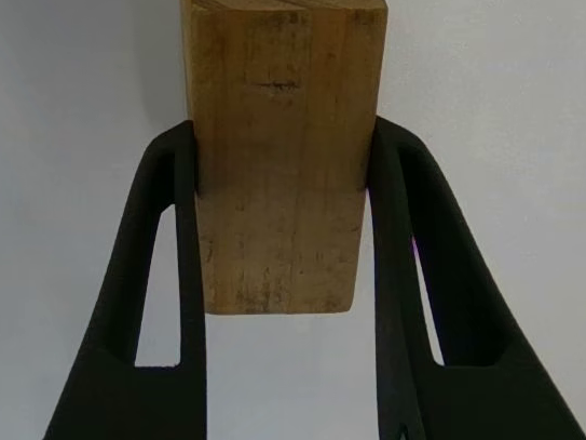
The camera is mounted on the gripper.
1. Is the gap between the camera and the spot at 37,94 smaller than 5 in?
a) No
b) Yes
a
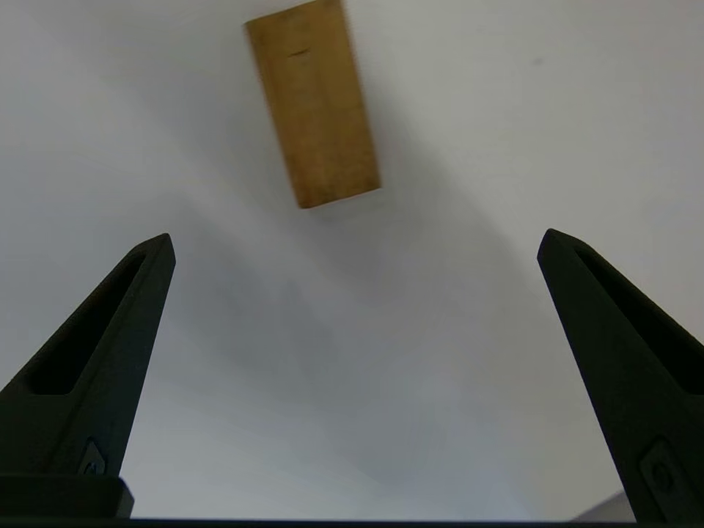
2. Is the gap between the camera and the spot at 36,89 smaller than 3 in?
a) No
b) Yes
a
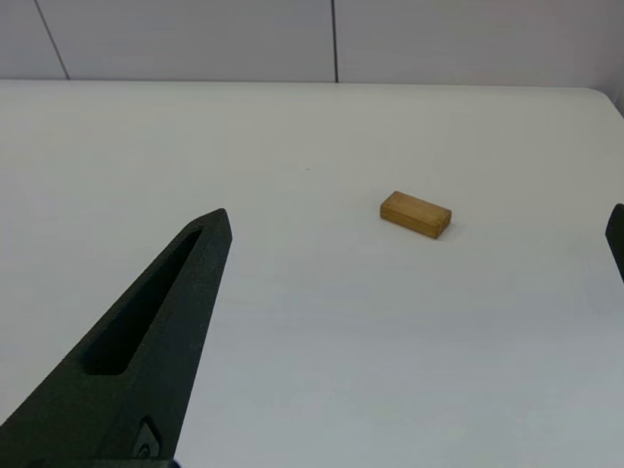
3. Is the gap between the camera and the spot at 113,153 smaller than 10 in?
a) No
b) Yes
a
